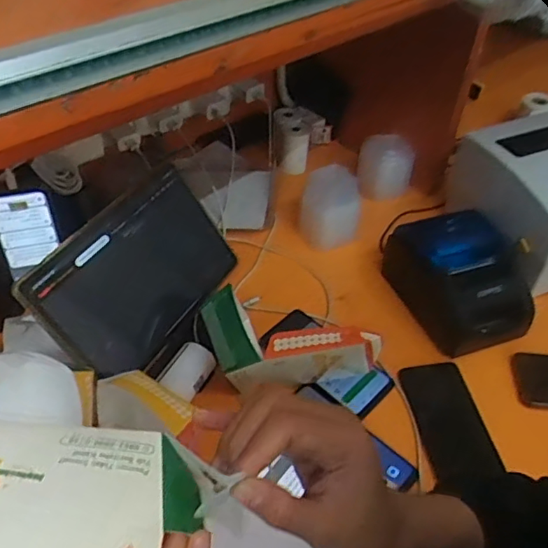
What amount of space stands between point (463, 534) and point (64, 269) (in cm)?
44.3

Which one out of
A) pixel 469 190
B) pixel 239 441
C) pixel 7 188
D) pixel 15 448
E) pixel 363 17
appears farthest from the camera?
pixel 469 190

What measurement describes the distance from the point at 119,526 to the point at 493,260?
606 millimetres

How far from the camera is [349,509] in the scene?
0.271m

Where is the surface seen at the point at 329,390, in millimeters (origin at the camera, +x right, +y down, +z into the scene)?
(68, 142, 676)

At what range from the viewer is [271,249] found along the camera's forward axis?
83.5 cm

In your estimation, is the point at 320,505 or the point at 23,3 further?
the point at 23,3

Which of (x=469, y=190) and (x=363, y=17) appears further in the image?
(x=469, y=190)

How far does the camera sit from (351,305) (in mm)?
767

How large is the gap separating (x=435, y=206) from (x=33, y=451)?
0.792 m

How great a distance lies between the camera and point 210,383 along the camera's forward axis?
2.211 feet

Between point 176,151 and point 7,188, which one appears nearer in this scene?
point 7,188

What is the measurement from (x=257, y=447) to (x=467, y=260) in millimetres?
529

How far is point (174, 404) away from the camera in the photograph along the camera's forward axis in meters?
0.552

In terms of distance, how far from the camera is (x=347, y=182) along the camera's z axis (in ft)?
2.629

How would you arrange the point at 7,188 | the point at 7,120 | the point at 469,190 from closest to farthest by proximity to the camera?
the point at 7,120, the point at 7,188, the point at 469,190

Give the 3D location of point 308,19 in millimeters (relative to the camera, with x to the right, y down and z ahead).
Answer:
(32, -234, 510)

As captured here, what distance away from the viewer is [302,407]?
0.923ft

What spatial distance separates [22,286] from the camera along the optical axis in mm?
555

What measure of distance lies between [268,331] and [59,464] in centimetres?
51.8

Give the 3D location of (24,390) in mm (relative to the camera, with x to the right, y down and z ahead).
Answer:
(-258, 121, 573)

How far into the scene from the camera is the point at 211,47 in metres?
0.452

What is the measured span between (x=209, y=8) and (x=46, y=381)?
15.94 inches
